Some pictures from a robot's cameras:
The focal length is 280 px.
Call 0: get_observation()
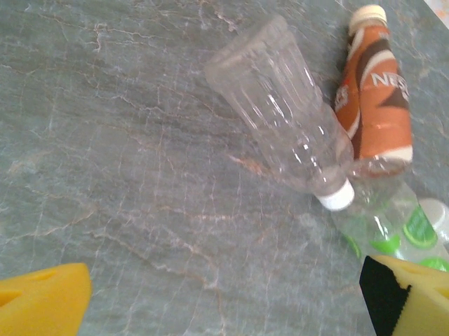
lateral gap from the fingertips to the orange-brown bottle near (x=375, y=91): 123 mm right
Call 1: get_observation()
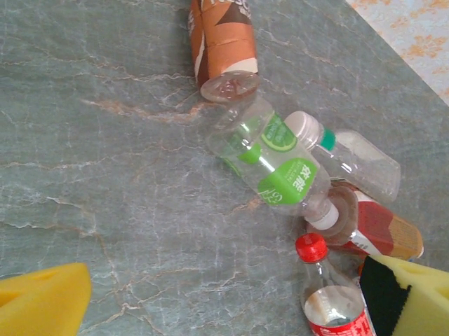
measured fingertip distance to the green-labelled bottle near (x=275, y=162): 157 mm
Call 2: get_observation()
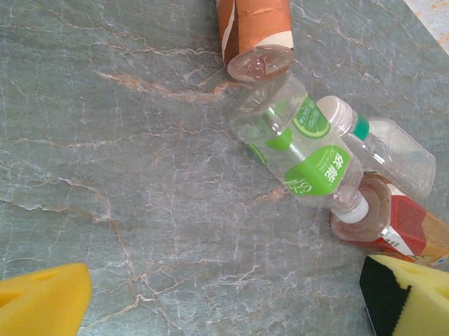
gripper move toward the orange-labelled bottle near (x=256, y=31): 21 mm right, then 75 mm up, then 148 mm forward
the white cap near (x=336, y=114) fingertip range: 207 mm
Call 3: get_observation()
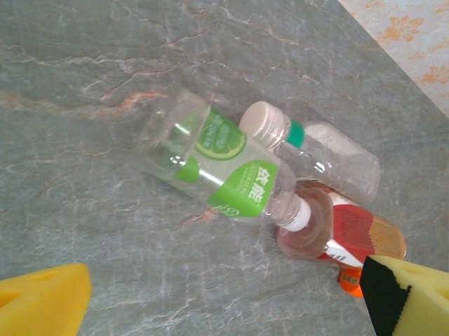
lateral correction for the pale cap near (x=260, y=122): right
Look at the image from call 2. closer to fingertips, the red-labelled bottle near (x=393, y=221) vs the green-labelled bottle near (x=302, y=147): the green-labelled bottle
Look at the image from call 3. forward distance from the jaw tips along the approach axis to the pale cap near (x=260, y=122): 154 mm
